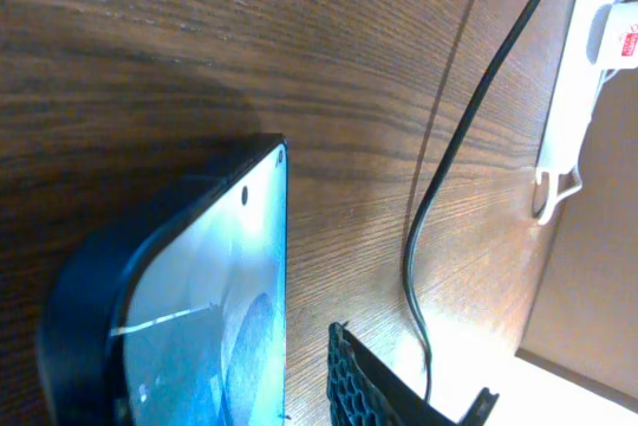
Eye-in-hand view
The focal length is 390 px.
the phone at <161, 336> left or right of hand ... Left.
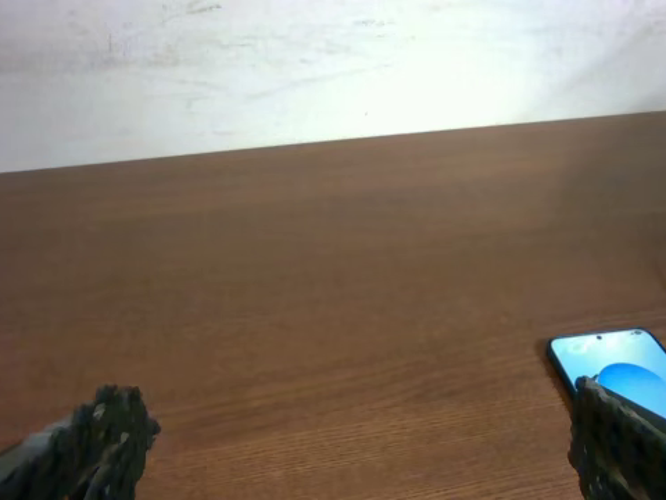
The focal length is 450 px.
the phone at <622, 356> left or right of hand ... Right.
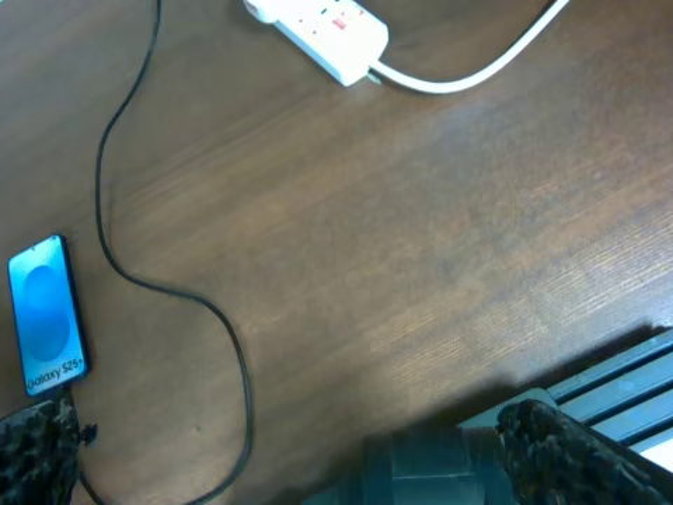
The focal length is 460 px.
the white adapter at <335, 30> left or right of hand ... Right.
